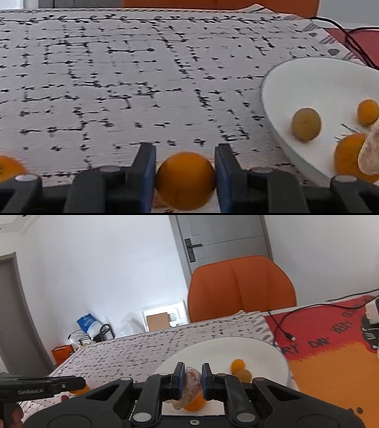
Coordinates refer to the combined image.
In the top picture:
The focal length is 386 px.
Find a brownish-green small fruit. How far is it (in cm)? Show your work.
Pixel: (306, 123)
Endpoints: (306, 107), (306, 142)
Size in pixels = 142 − 107 = 35 px
Real size ≈ 2.9 cm
Depth = focal length × real size ÷ size in pixels = 386 × 2.9 ÷ 35 = 32.0 cm
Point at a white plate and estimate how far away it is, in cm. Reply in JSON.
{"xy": [300, 78], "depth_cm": 34.9}
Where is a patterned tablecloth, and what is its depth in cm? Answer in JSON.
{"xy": [37, 89], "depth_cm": 30.8}
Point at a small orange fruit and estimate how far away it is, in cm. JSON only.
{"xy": [367, 112], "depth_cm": 33.1}
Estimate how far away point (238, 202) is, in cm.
9.5
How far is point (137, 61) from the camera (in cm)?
38.0
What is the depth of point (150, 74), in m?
0.363
